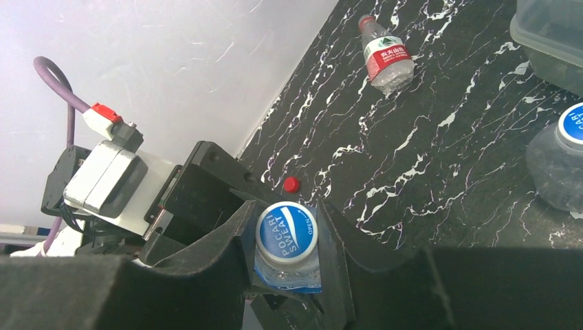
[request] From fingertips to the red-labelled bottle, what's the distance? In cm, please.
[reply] Estimated at 42.9cm.
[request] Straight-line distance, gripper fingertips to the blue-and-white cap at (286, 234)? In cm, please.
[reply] About 1.9cm.
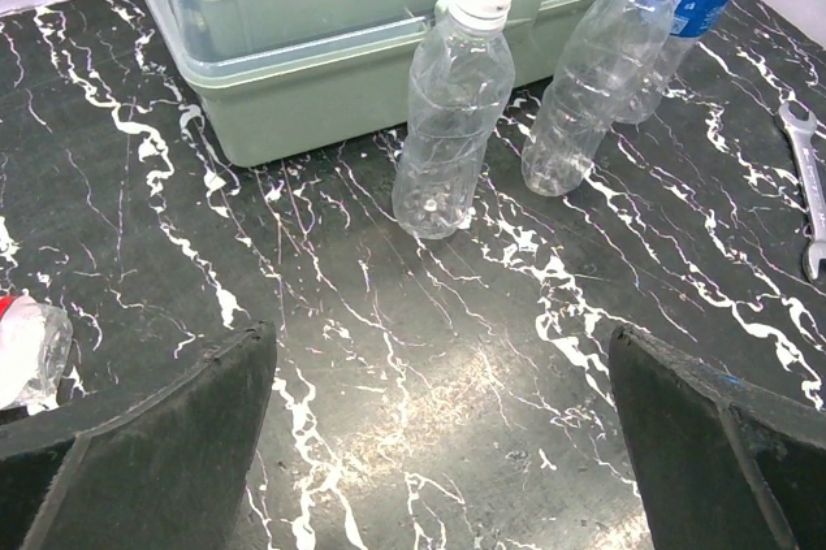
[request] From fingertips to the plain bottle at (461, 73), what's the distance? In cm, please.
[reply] Estimated at 20.2cm.
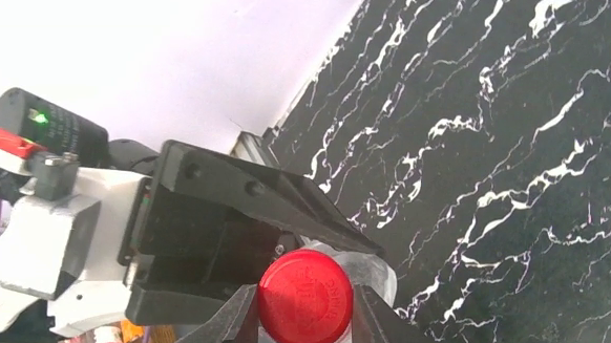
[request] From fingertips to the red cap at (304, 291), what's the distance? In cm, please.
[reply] Estimated at 1.0cm.
